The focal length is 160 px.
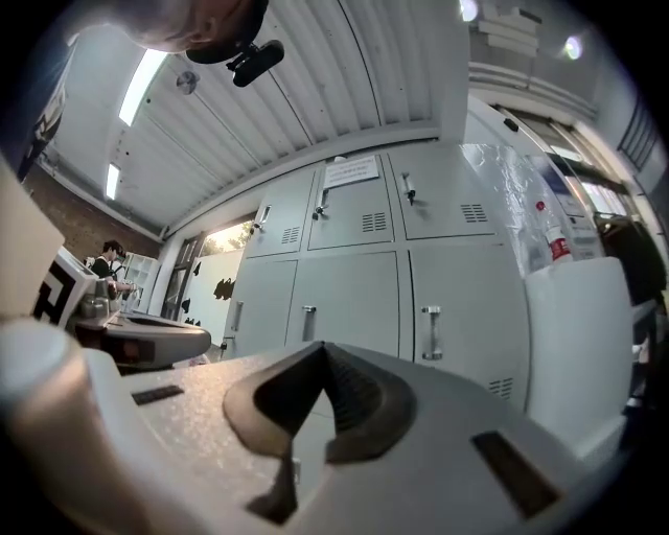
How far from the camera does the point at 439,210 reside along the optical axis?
1.217 feet

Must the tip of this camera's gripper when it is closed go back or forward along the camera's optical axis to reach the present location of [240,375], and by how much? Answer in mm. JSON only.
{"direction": "back", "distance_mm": 52}

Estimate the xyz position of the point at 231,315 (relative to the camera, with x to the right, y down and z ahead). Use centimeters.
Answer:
(-35.2, 18.1, 51.8)

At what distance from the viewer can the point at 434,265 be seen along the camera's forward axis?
330mm

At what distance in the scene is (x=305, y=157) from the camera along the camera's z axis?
140.1cm

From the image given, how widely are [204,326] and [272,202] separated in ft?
6.46

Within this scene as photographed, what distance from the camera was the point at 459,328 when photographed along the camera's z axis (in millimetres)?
260

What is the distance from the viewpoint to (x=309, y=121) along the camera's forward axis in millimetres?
1201

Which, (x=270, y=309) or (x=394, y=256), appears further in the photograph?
(x=270, y=309)

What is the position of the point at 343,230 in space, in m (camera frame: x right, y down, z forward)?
(0.049, -0.108, 0.469)

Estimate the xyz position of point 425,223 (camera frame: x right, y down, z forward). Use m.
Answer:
(0.265, -0.115, 0.376)

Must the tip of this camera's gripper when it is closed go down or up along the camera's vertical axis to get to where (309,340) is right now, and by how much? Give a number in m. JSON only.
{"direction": "down", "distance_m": 0.135}

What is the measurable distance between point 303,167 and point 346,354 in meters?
1.78

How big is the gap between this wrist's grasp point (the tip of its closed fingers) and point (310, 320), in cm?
30.7

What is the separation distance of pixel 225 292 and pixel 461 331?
2.10m

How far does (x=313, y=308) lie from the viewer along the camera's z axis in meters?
0.41

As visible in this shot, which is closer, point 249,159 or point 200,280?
point 249,159

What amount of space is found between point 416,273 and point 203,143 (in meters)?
2.40

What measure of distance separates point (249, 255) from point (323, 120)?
4.890 feet

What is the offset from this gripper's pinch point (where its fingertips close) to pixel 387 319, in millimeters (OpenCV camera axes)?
(141, 66, 224)

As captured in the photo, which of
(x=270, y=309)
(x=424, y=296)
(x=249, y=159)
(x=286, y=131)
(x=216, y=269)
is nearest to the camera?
(x=424, y=296)

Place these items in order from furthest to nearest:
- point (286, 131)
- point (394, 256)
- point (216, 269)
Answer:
point (216, 269) > point (286, 131) > point (394, 256)

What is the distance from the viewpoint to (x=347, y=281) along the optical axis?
40.2cm

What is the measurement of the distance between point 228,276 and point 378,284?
6.432ft

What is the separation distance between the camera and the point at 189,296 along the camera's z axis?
205.4cm

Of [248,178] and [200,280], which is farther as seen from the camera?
[200,280]

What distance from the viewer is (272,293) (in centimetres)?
48.2
